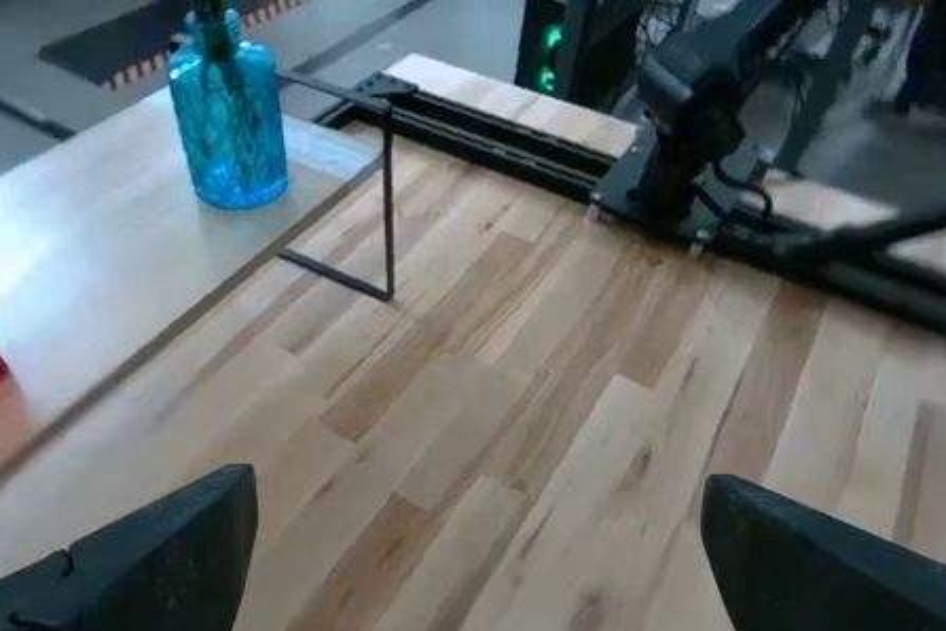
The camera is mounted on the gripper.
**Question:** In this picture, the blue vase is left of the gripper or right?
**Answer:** left

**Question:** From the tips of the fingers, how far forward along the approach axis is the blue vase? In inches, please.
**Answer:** 13.1

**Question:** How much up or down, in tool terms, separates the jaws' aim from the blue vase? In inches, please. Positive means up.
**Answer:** 3.6

